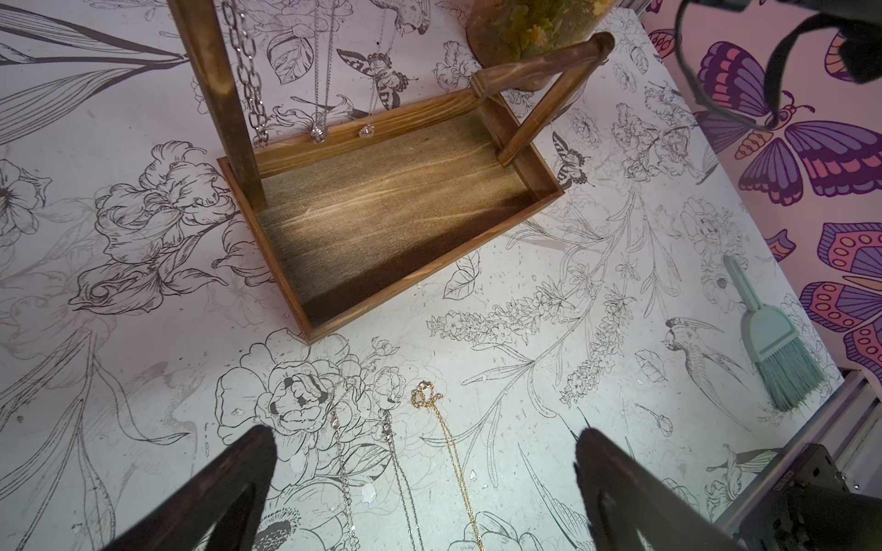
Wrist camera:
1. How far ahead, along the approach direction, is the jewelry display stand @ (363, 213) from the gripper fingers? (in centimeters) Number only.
22.6
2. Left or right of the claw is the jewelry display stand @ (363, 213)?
left
